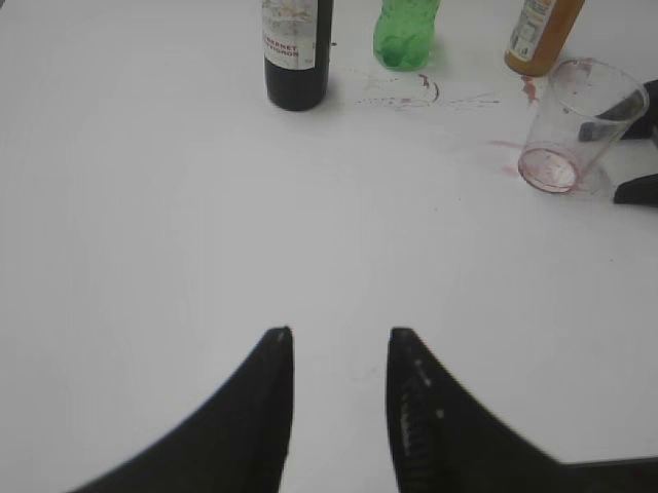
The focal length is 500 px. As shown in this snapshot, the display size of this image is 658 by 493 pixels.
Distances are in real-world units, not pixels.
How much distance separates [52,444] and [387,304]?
22.9 cm

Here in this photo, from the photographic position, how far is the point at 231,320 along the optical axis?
356 millimetres

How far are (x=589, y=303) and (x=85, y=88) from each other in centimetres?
49.5

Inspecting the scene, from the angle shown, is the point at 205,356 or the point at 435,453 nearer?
the point at 435,453

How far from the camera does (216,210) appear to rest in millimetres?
418

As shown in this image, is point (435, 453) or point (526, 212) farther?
point (526, 212)

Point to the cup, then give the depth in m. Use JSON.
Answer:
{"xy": [577, 126], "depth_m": 0.401}

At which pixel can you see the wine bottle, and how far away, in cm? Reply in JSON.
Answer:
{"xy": [297, 50], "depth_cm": 44.1}

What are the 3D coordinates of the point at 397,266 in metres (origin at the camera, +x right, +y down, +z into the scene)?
(0.051, 0.027, 0.394)

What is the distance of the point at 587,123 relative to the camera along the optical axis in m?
0.394

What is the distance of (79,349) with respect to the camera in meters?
0.336

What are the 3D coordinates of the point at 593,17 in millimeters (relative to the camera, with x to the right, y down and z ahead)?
(340, -279, 661)

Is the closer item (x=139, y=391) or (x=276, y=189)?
(x=139, y=391)

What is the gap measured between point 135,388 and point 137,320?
4.9 cm

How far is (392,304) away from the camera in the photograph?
0.372 m

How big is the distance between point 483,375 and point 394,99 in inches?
11.94

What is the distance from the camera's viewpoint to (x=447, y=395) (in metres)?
0.087

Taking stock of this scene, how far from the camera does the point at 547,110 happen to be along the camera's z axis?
1.373 ft

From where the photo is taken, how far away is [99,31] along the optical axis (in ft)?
1.871
